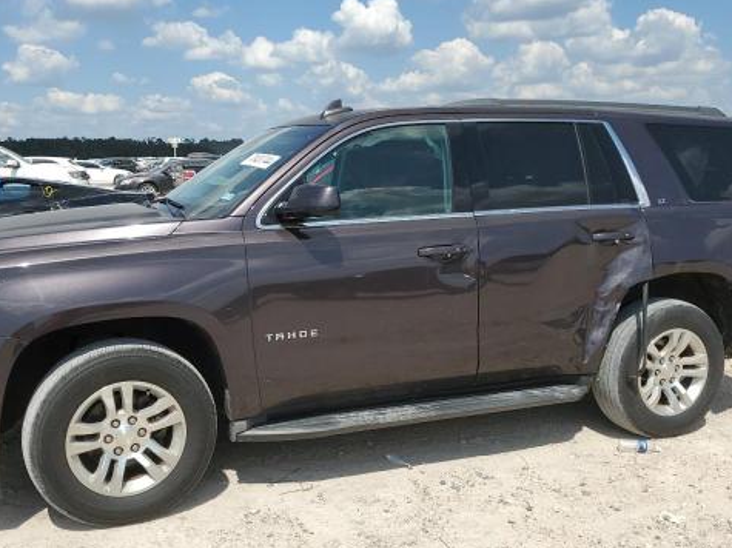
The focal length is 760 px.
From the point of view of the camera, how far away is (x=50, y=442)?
3.26 meters

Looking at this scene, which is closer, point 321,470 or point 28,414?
point 28,414

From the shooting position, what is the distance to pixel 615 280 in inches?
169

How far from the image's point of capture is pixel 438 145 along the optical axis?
4039mm

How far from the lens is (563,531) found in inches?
136

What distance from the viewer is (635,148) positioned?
451cm

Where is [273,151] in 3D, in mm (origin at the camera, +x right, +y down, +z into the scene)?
(-495, -654, 4072)

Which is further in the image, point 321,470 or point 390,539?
point 321,470

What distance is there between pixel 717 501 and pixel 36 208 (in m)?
9.71

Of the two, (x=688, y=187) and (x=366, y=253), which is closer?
(x=366, y=253)

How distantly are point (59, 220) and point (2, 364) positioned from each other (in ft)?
2.77

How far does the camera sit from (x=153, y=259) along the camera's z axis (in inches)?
134

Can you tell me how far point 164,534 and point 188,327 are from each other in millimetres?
952

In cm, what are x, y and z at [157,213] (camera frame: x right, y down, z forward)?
(-107, -31, 390)

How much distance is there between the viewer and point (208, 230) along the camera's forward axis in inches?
140

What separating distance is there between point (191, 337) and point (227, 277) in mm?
439

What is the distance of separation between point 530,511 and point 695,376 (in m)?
1.61

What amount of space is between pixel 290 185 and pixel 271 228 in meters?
0.26

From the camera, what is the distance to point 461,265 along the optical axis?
3900mm

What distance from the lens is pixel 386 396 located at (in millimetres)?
3912

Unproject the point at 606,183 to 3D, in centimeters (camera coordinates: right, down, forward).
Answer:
(136, -51, 437)
